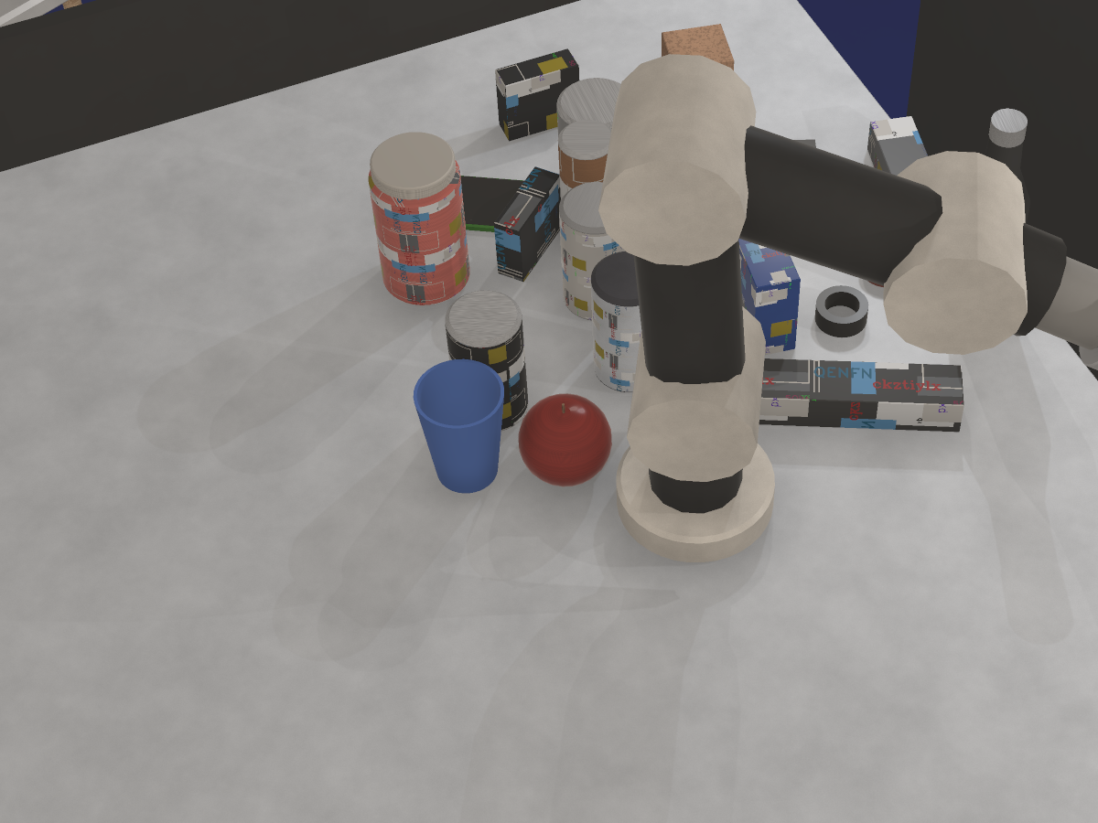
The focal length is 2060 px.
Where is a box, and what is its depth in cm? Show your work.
Pixel: (862, 395)
Edge pixels: (861, 427), (863, 362)
Size in the image = √((863 - 861)² + (427 - 362)²) = 65 px
True size ≈ 5.7 cm
Depth = focal length × true size / size in the image = 2060 × 5.7 / 65 = 180.6 cm
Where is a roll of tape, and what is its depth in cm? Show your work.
Pixel: (842, 299)
Edge pixels: (815, 311), (867, 311)
Size in the image = 867 - 815 = 52 px
True size ≈ 4.7 cm
Depth = focal length × true size / size in the image = 2060 × 4.7 / 52 = 186.2 cm
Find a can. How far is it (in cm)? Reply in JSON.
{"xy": [491, 344], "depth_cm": 174.0}
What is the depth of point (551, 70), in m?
2.032
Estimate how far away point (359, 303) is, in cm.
194.1
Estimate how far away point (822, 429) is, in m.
1.819
